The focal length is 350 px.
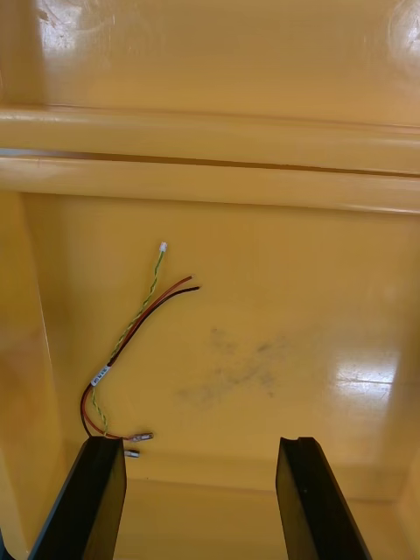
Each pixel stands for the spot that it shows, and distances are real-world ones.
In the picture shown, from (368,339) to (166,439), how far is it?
18.1cm

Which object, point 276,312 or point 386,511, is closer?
point 276,312

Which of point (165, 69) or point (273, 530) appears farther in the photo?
point (273, 530)

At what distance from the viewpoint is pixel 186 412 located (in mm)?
278

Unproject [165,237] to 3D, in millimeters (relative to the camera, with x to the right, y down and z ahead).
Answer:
(-23, -27, 221)

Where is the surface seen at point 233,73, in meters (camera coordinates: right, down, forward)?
(0.016, -0.110, 0.182)

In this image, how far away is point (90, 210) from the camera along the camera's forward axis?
216 mm

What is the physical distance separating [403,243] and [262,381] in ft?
0.447

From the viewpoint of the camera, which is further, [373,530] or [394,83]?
[373,530]

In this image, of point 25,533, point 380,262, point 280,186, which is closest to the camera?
point 280,186

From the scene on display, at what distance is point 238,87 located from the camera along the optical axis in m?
0.185

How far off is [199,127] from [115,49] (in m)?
0.088

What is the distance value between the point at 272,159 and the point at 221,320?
130mm

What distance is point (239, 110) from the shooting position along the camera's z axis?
0.190 metres

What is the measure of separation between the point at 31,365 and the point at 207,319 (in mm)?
129

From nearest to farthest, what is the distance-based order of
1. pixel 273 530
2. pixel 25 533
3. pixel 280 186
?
1. pixel 280 186
2. pixel 25 533
3. pixel 273 530

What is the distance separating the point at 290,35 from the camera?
174 millimetres

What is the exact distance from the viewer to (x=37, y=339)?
0.248m

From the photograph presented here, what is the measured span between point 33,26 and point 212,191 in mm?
137

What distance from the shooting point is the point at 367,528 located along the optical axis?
0.962 ft

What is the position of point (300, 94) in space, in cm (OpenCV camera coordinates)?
(5.3, -10.0, 18.4)

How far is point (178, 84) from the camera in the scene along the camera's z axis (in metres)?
0.186

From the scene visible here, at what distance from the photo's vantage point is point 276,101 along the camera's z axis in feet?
0.613
